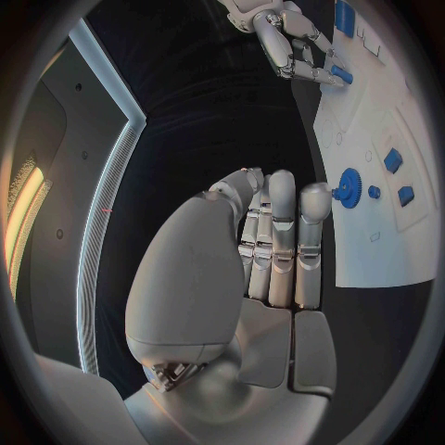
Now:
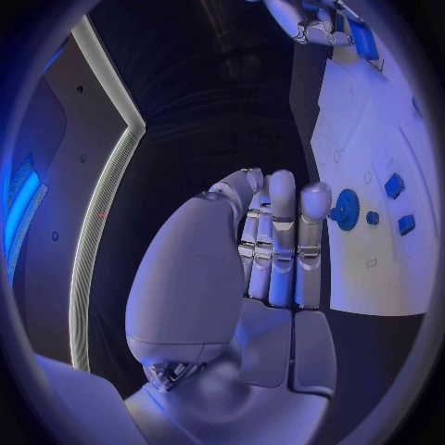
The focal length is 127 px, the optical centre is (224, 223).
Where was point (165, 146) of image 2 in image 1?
[167, 137]
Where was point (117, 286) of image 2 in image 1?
[123, 279]
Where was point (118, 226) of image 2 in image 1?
[122, 220]
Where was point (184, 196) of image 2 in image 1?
[188, 188]
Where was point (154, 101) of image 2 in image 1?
[154, 94]
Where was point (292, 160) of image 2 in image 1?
[295, 146]
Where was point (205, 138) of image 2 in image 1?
[207, 127]
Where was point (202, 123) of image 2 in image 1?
[204, 113]
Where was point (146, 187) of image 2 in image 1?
[149, 179]
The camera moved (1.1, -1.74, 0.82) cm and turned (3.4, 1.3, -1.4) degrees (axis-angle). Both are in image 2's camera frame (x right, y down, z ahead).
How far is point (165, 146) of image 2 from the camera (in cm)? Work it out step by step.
Same point in image 1: (167, 137)
Lens distortion: too large to triangulate
Depth ≈ 121.0 cm
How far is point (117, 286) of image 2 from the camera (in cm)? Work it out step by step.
Same point in image 1: (123, 279)
Lens distortion: too large to triangulate
Depth ≈ 89.8 cm
